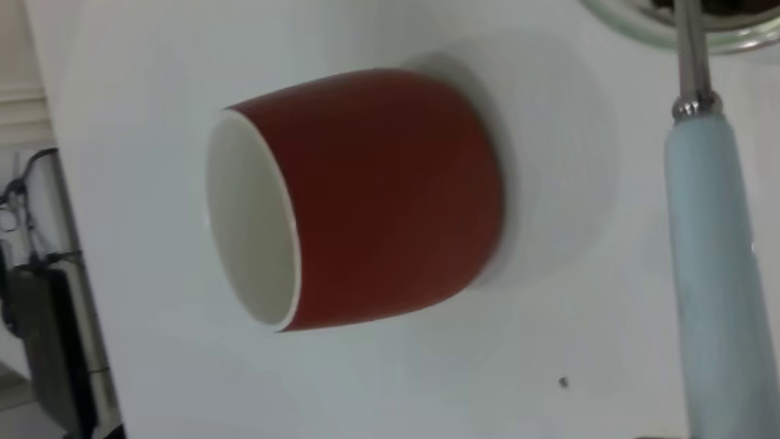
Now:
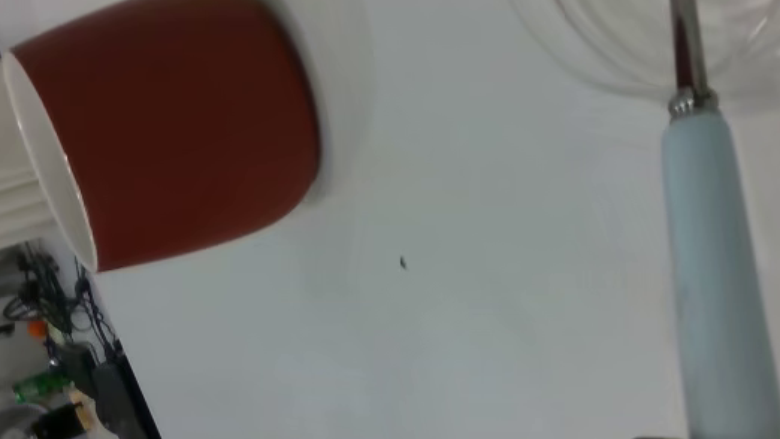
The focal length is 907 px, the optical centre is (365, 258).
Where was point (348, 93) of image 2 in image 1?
[552, 221]
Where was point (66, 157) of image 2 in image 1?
[293, 242]
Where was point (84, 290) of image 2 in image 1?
[16, 191]
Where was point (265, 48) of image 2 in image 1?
[473, 155]
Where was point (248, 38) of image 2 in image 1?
[461, 142]
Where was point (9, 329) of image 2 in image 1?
out of view
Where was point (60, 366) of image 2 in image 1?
out of view
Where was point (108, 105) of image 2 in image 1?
[338, 196]
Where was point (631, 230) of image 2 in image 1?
out of view
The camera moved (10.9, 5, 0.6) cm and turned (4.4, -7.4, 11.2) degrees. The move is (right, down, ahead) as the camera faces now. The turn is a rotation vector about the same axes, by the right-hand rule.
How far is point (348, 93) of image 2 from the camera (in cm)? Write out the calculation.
Match in image 1: (552, 221)
Lens distortion: small
Without the rotation = (552, 221) rotated by (-4.4, 7.4, -11.2) degrees = (673, 242)
Parallax in x = 673 - 348 = 325 px
Pixels from centre = 673 - 365 = 308 px
Depth = (focal length * move right - pixels from centre * move ahead) / parallax = (907 * 10.9 - 308 * 0.6) / 325 = (9886.3 - 184.8) / 325 = 9701.5 / 325 = 29.9 cm
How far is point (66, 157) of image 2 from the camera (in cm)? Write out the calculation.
Match in image 1: (293, 242)
Lens distortion: small
Without the rotation = (293, 242) rotated by (-4.4, 7.4, -11.2) degrees = (415, 314)
Parallax in x = 415 - 66 = 349 px
Pixels from centre = 415 - 365 = 50 px
Depth = (focal length * move right - pixels from centre * move ahead) / parallax = (907 * 10.9 - 50 * 0.6) / 349 = (9886.3 - 30) / 349 = 9856.3 / 349 = 28.2 cm
